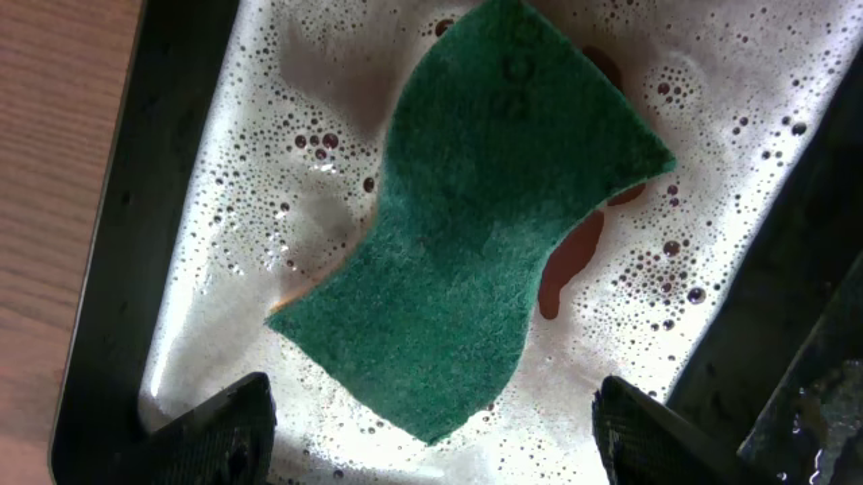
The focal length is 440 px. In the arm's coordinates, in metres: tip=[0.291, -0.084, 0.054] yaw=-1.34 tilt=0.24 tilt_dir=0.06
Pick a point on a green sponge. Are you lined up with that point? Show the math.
Green sponge: pixel (519, 140)
Spot straight below the gripper: (427, 336)
Gap right in the picture ≈ 0.024 m
Gap up in the picture ≈ 0.055 m
Picture right, in the arm's axes = (cos(yaw), sin(yaw)) = (cos(-1.34), sin(-1.34)) = (0.229, -0.973)
Picture up, in the arm's axes = (-sin(yaw), cos(yaw)) = (0.973, 0.229)
Move = gap right × picture right + gap up × picture up = 0.024 × (0.229, -0.973) + 0.055 × (0.973, 0.229) = (0.059, -0.011) m
New position = tip + move = (0.291, -0.084) + (0.059, -0.011) = (0.350, -0.095) m
Length of the move = √(0.059² + (-0.011)²) = 0.060 m
Lined up (within 0.02 m)? 0.060 ≥ 0.02, so no
